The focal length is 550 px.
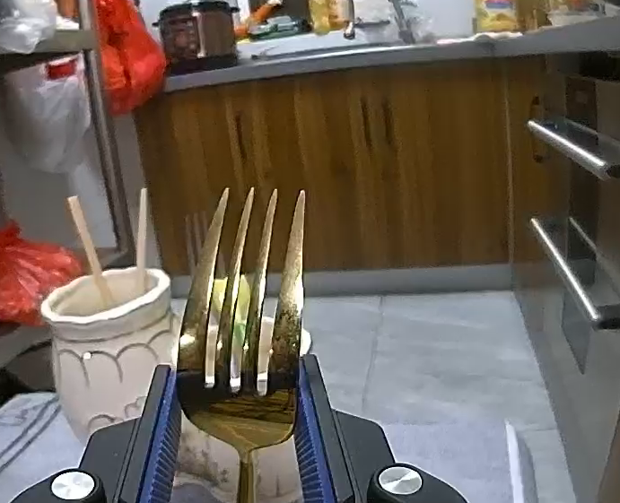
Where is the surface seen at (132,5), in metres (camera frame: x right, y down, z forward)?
(-0.508, -0.729, 1.456)

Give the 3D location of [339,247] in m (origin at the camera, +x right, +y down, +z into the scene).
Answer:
(0.096, -0.012, 1.792)

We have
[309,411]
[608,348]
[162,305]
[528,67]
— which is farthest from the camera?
[528,67]

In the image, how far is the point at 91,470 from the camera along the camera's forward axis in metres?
0.082

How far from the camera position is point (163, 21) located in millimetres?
1753

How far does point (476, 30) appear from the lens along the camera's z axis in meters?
1.806

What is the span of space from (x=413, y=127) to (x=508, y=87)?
31.7 centimetres

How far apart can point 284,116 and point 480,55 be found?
2.057 ft

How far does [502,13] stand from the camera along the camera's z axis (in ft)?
5.554

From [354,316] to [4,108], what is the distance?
3.782 ft

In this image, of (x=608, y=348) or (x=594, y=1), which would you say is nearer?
(x=608, y=348)

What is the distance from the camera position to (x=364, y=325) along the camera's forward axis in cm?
163.6

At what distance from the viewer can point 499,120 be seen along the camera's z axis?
61.59 inches

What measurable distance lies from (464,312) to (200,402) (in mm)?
1609

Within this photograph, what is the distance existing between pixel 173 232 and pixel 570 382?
138.1 cm

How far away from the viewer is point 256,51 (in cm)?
209.1

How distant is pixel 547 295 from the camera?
3.869ft

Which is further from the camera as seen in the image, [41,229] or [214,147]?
[214,147]

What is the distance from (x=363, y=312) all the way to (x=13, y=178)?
1.092 m

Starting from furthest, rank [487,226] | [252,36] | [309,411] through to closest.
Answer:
[252,36]
[487,226]
[309,411]

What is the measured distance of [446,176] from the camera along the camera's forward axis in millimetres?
1653

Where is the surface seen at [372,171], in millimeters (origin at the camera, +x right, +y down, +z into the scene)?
(196, -244, 1689)
